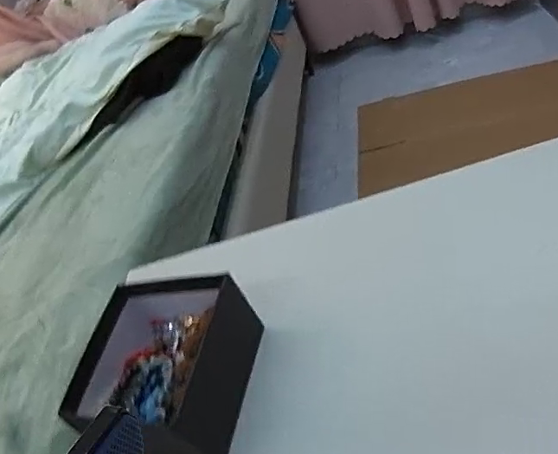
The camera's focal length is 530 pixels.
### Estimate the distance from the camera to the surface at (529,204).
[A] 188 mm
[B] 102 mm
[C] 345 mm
C

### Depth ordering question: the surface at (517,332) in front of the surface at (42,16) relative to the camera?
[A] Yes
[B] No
A

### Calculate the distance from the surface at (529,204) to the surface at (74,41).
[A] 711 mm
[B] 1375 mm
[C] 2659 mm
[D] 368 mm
B

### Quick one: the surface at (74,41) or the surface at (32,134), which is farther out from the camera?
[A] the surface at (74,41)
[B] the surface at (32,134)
A

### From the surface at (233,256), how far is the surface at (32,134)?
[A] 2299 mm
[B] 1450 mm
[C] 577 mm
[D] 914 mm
C

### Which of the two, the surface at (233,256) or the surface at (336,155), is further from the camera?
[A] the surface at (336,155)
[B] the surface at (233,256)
A

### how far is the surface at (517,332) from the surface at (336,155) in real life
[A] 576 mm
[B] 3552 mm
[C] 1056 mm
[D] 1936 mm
C

